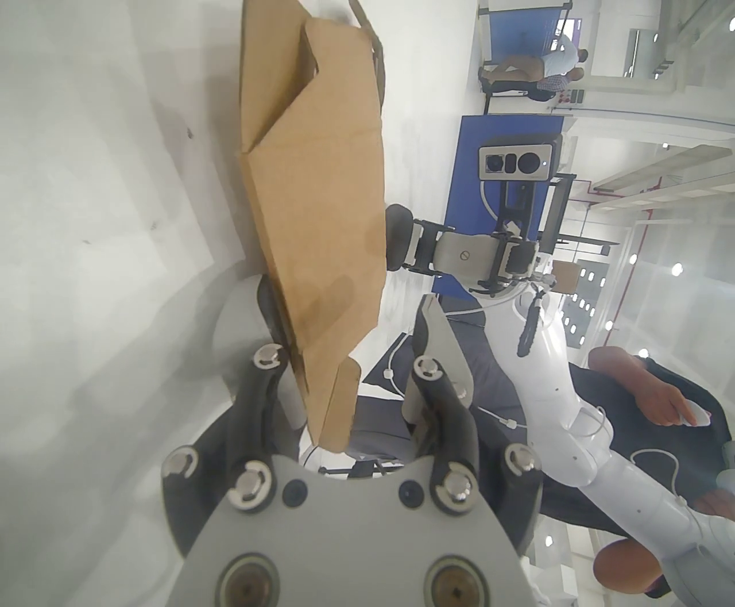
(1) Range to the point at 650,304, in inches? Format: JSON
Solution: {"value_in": 180}
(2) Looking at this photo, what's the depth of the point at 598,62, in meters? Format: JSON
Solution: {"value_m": 4.01}
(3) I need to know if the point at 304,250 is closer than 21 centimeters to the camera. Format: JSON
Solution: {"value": true}
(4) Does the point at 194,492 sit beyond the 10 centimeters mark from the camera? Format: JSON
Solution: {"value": false}
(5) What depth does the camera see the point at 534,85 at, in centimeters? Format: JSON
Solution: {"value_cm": 353}
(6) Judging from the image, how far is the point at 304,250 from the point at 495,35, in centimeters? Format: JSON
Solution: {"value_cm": 511}
